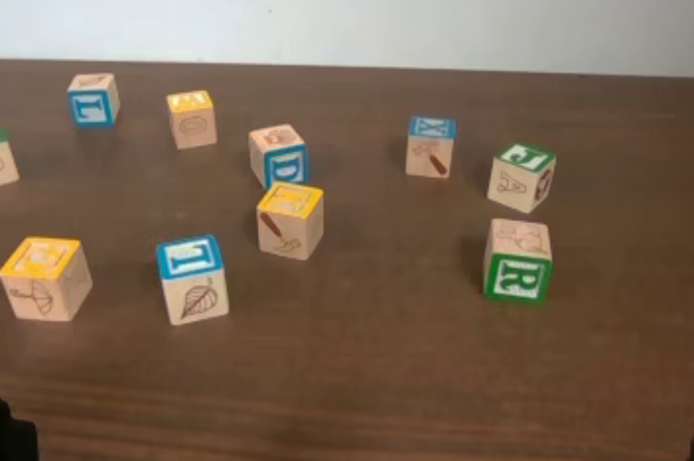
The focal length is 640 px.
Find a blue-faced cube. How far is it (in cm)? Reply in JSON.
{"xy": [188, 257], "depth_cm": 32.0}
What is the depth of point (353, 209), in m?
0.409
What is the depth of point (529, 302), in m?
0.338
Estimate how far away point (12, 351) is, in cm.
30.8
